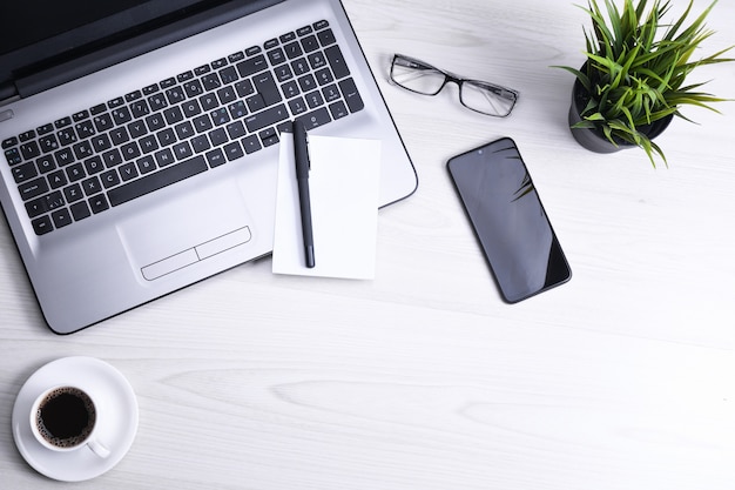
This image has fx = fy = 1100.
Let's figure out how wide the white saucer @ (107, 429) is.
12.2 cm
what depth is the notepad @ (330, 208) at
109.5 cm
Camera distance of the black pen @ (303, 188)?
108.1 cm
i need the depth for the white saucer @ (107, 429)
105.2 cm
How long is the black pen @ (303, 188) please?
14.3 cm
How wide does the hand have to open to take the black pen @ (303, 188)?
0.9 cm
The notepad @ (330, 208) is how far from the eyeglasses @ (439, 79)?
17.6 cm
